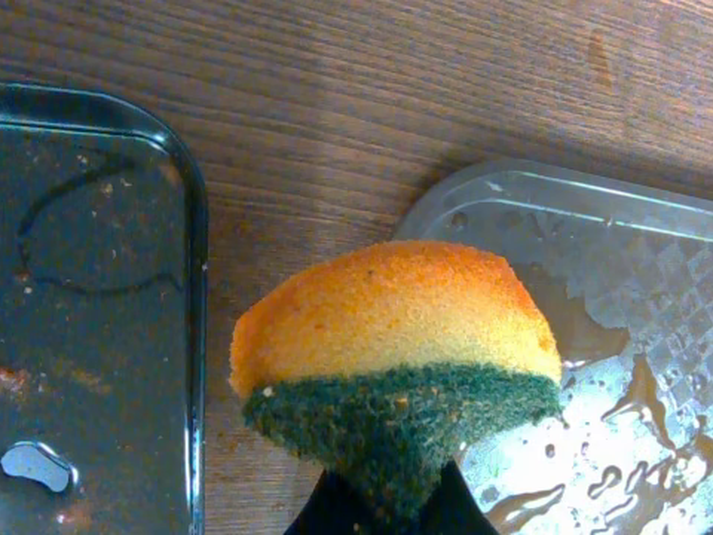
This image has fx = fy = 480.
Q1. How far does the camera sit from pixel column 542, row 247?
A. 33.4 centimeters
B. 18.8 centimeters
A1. B

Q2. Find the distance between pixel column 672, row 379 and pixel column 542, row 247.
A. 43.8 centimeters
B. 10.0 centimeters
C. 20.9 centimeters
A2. B

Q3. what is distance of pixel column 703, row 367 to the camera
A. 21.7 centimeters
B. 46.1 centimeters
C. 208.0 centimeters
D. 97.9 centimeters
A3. A

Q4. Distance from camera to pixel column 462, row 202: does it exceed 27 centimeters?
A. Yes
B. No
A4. B

